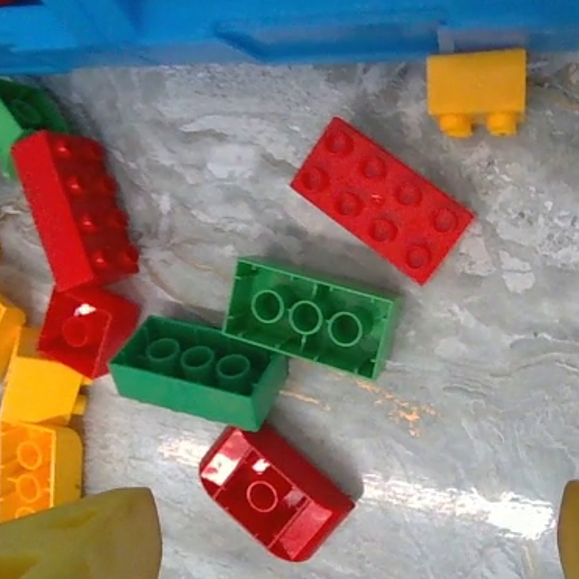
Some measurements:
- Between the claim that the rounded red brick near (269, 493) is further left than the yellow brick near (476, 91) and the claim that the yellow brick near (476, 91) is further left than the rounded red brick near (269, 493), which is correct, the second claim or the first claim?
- the first claim
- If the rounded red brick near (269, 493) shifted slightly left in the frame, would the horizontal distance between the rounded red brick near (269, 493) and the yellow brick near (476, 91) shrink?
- no
